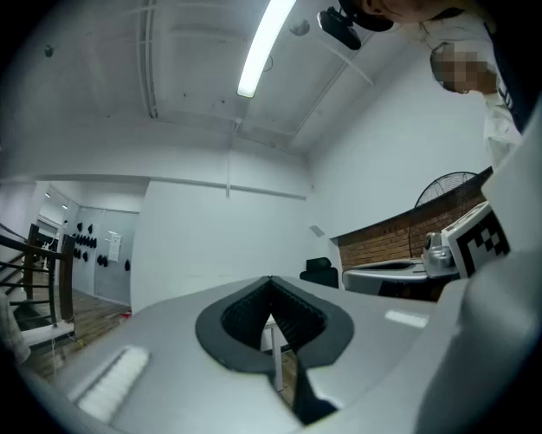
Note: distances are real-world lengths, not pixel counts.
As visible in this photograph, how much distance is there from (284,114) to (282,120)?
4.58 inches

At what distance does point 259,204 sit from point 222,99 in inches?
70.94

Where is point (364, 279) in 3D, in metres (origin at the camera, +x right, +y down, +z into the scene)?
(0.093, 0.063, 0.107)

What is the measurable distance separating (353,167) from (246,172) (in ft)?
4.969

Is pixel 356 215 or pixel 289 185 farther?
pixel 289 185

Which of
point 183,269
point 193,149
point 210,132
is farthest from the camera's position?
point 210,132

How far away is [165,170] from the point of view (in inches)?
52.71

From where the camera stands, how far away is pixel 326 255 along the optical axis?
5.929ft

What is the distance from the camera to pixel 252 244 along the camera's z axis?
5.077 feet

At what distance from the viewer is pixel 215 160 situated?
167.3 centimetres

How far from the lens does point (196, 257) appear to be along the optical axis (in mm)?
1253

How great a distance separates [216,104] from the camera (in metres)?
1.619

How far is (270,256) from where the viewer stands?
5.191ft

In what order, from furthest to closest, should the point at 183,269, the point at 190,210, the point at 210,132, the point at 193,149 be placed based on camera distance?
the point at 210,132, the point at 193,149, the point at 190,210, the point at 183,269

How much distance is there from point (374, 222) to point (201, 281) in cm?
202.3

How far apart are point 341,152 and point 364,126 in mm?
505

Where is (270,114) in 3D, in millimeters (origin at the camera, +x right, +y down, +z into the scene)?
(-9, -1716, 1844)

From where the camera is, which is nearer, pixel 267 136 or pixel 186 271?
pixel 186 271

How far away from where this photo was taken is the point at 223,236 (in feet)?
4.732

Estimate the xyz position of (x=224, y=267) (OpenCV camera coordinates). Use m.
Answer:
(-0.504, 0.551, 1.336)

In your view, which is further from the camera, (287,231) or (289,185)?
(289,185)

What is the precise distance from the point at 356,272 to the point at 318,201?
2.148m

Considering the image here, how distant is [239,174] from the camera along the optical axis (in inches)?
68.97
